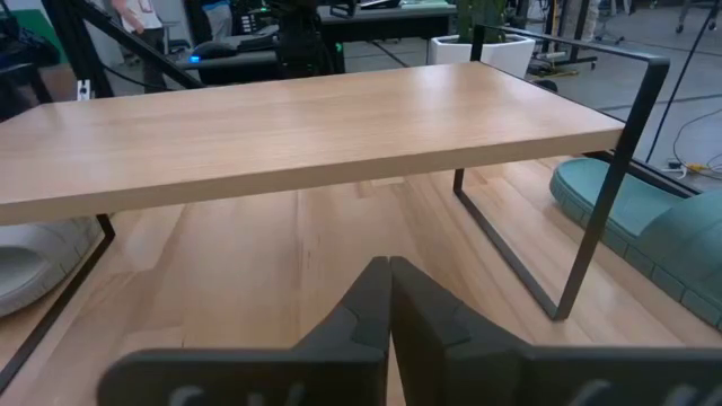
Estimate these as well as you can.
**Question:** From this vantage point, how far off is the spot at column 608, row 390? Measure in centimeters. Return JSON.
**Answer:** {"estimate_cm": 3.6}

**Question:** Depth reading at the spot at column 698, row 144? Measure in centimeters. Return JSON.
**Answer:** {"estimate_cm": 253.9}

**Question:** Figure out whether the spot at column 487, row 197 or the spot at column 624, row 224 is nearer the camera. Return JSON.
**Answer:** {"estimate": "spot at column 624, row 224"}

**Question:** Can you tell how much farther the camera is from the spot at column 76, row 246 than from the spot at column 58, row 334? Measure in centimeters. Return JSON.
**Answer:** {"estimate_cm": 8.9}

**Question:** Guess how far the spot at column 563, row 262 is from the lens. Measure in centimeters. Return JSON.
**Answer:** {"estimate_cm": 31.8}

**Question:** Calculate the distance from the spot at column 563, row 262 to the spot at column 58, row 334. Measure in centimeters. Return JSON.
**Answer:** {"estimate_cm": 42.2}

